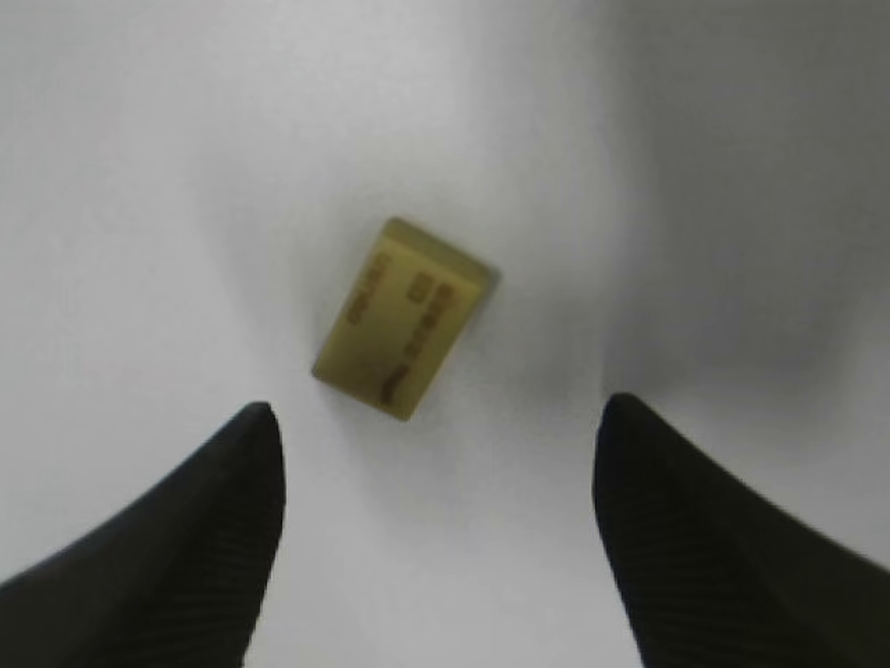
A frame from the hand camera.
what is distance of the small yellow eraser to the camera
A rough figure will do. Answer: Approx. 12cm.
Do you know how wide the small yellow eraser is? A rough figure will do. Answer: Approx. 2cm.
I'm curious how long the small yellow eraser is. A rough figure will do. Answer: Approx. 3cm.
